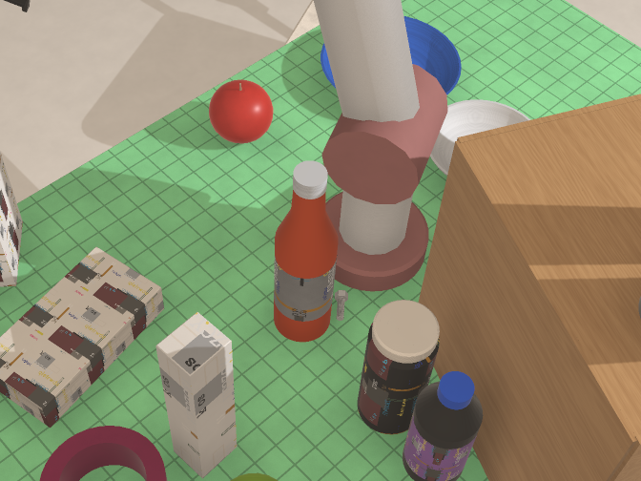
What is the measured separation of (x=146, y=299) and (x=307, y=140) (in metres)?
0.313

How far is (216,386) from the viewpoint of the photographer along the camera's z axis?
80.2 cm

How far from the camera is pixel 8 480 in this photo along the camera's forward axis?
897mm

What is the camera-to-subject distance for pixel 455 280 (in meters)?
0.873

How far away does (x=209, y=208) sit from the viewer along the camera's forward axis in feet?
3.620

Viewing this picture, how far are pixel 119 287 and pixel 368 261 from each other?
26.0 cm

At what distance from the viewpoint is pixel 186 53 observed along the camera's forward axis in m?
2.628

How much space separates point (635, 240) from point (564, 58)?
1.978 feet

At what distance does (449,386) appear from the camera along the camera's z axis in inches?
32.08

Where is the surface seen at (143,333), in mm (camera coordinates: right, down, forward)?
(-183, 96, 999)

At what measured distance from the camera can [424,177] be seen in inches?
45.16

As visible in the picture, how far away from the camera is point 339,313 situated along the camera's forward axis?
101.4 cm

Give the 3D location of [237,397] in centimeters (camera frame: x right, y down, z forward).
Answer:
(-8.3, 15.6, 96.0)

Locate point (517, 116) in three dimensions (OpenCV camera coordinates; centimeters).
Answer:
(24.1, -15.1, 117.5)

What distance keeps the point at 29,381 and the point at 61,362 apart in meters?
0.034

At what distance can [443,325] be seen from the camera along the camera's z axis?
934 millimetres

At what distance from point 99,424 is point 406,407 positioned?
298 millimetres

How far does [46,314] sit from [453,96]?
580 millimetres
